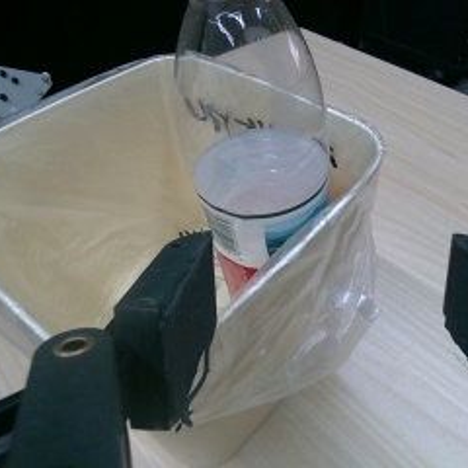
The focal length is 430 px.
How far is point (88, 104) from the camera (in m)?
0.228
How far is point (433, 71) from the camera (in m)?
1.662
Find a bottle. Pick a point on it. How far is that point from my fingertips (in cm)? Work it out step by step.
Where the fingertips would meet: at (327, 258), depth ≈ 11.2 cm
Bottle: at (252, 121), depth ≈ 15.8 cm
Ahead = object depth - fingertip depth = 15.8 - 11.2 = 4.6 cm
Right of the fingertips ≈ -2.4 cm
Down from the fingertips ≈ -4.8 cm
Distance = √(ahead² + right² + down²) = √(4.6² + (-2.4)² + (-4.8)²) = 7.1 cm
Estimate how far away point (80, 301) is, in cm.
27.6
